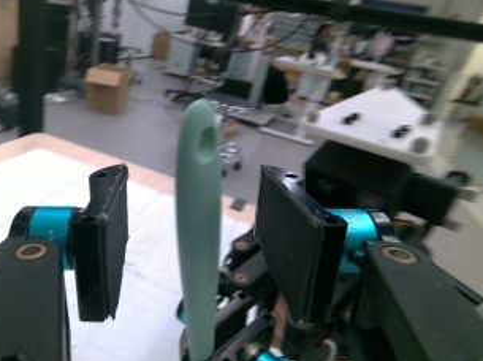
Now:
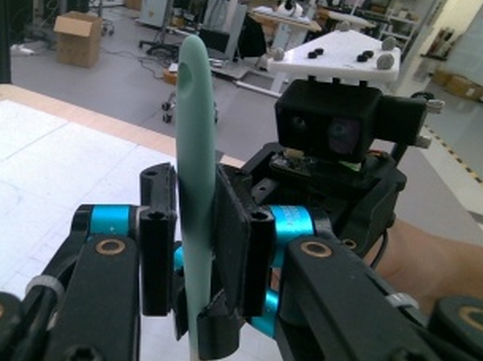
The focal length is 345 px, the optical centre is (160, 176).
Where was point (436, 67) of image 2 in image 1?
[470, 112]
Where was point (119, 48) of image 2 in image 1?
[146, 96]
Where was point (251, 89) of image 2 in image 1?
[275, 135]
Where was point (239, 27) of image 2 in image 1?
[263, 76]
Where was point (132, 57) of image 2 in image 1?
[158, 105]
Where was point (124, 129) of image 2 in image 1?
[148, 176]
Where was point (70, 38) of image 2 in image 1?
[100, 88]
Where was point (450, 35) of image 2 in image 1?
[482, 81]
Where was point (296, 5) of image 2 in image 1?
[319, 55]
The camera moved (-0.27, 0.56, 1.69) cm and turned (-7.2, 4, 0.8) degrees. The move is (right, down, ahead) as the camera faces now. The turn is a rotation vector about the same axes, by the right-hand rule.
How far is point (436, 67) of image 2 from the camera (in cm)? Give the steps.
Match in image 1: (470, 112)
Lens distortion: small
Corrected for the turn = (470, 112) rotated by (7.2, -4, -0.8) degrees = (437, 67)
Disparity in x = 437 - 436 = 1 px, too small to triangulate
Estimated depth ≈ 482.1 cm
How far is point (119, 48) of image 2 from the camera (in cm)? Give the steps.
Match in image 1: (146, 96)
Lens distortion: small
Corrected for the turn = (146, 96) rotated by (7.2, -4, -0.8) degrees = (119, 48)
Disparity in x = 119 - 119 = 0 px, too small to triangulate
Estimated depth ≈ 349.5 cm
